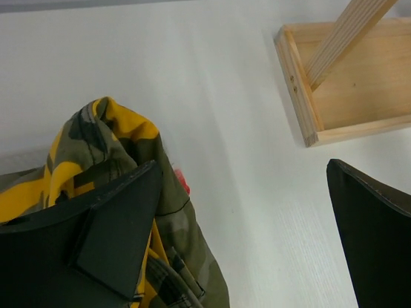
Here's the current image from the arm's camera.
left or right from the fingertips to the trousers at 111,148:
left
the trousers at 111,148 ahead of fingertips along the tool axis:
2.7 centimetres
